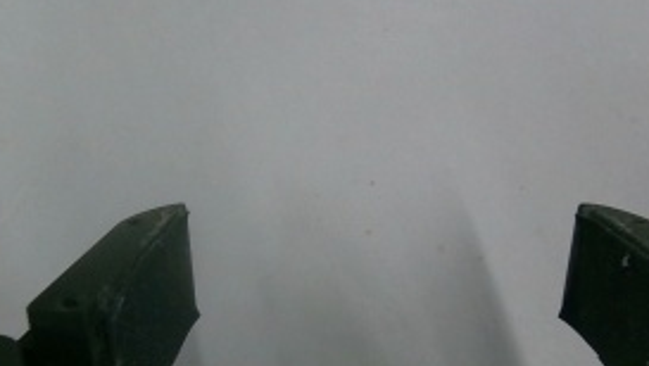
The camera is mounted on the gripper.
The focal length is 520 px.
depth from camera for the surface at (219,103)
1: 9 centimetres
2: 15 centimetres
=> 2
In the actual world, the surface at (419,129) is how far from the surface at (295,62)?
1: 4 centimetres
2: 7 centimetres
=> 1
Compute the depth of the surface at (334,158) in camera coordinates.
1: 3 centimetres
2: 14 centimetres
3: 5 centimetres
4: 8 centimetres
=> 2
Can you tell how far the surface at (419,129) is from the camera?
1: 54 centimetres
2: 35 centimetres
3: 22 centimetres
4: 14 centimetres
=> 4
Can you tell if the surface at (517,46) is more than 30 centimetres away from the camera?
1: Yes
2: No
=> 2
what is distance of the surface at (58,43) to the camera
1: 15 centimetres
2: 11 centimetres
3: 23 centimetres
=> 1
